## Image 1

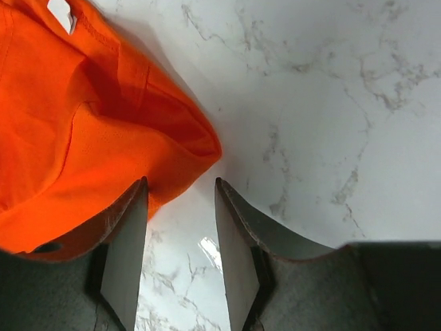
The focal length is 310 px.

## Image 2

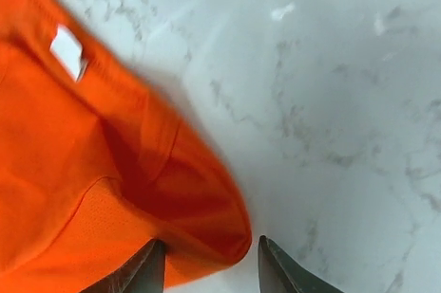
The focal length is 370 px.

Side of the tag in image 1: left.
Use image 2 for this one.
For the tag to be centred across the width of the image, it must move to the right.
